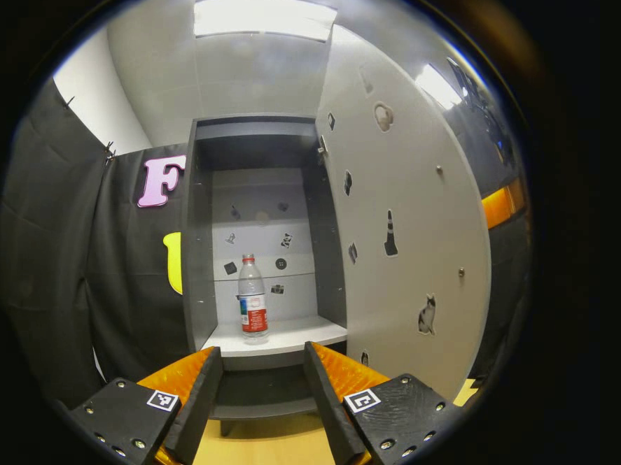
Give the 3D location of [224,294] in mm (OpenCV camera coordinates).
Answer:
(-268, 228, 645)

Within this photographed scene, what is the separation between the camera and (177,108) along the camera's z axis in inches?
74.04

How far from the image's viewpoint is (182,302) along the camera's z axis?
0.75 meters

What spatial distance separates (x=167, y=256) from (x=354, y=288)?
0.78 m

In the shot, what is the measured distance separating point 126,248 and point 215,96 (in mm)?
2128

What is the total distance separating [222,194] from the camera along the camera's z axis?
2.430 ft

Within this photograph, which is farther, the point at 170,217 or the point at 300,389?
the point at 170,217

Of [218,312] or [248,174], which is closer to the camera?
[218,312]

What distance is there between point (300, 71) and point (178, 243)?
2.17 metres

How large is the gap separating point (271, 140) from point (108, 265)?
3.106ft

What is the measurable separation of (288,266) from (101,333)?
972 mm

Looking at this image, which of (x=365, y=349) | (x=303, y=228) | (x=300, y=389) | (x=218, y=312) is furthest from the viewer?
(x=303, y=228)

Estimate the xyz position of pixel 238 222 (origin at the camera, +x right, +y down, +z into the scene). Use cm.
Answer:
(-24.4, -3.9, 72.7)

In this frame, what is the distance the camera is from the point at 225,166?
0.72m

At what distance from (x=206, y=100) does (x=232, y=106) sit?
318 mm

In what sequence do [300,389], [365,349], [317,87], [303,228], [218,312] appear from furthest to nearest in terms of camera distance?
[317,87] > [303,228] > [218,312] > [300,389] > [365,349]

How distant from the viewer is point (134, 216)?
31.87 inches

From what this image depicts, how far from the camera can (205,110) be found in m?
2.02

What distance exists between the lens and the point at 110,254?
71.5 cm

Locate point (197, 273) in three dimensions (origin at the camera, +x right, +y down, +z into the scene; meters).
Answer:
(-0.261, 0.111, 0.465)

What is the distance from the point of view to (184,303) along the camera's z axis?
37.9 cm

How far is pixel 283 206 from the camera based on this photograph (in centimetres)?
78.7

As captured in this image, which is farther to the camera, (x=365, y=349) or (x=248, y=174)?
(x=248, y=174)
